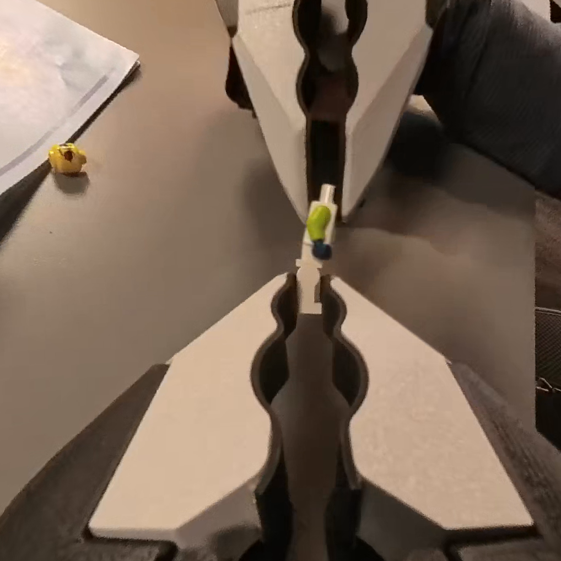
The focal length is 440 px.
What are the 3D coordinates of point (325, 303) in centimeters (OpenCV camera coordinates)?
(1.4, 0.7, 13.3)

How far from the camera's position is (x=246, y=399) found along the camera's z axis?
0.09 metres

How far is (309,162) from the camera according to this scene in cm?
13.7

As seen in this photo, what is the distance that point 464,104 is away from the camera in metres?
0.27

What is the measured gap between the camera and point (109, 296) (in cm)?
16.1

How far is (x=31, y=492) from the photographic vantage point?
2.71 inches

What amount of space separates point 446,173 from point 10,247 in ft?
0.77

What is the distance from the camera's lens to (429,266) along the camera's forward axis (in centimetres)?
22.8

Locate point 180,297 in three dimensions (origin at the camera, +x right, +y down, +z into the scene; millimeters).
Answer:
(-37, 7, 170)

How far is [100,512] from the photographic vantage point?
65 mm

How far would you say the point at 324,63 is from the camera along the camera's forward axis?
0.654 feet

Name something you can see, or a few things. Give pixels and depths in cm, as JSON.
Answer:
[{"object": "grey table", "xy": [107, 338], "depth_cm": 15.2}]
